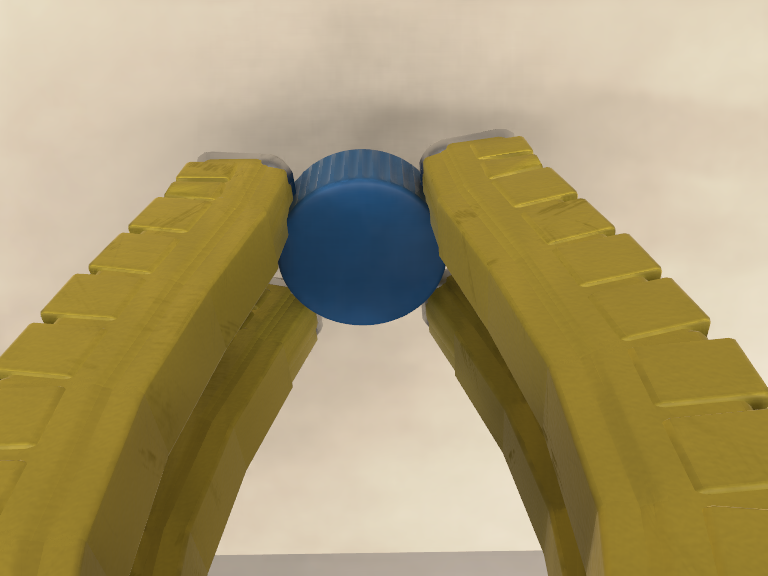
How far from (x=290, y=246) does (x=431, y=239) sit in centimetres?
2.7

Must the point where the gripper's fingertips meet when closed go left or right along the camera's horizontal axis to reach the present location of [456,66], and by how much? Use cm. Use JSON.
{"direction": "right", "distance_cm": 2.2}

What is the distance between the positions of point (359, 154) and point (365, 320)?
3.4 centimetres

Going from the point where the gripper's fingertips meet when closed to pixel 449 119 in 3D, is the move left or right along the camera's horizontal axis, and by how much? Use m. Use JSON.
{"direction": "right", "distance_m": 0.021}

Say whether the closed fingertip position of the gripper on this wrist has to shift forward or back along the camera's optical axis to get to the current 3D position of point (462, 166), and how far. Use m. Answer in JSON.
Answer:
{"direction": "back", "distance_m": 0.022}

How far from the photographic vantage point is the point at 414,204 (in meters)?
0.13

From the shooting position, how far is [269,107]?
177mm

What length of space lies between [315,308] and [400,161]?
3.4 cm

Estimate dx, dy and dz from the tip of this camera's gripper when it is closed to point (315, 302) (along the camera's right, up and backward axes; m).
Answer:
(-0.010, -0.011, 0.003)

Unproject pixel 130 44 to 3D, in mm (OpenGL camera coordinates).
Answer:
(-60, 58, -167)

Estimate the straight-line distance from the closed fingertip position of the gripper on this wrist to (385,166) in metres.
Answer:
0.02

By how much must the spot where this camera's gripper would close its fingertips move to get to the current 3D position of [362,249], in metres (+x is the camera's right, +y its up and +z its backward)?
(0.000, -0.001, 0.009)

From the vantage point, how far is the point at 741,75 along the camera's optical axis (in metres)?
0.17

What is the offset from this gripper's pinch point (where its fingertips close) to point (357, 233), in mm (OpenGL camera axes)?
(-1, 2, 11)

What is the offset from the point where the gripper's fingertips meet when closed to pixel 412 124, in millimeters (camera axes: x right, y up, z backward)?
(11, 34, -33)

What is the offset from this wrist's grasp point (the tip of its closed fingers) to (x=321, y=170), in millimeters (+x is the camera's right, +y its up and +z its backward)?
(-8, 15, 10)

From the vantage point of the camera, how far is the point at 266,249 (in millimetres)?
122

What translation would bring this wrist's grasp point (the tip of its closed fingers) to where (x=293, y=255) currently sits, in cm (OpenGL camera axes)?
(-1.4, -0.2, 0.9)

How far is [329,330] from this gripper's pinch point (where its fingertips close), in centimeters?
8.0

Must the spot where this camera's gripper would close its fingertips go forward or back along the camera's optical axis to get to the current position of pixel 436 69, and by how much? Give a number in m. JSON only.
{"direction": "forward", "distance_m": 0.025}
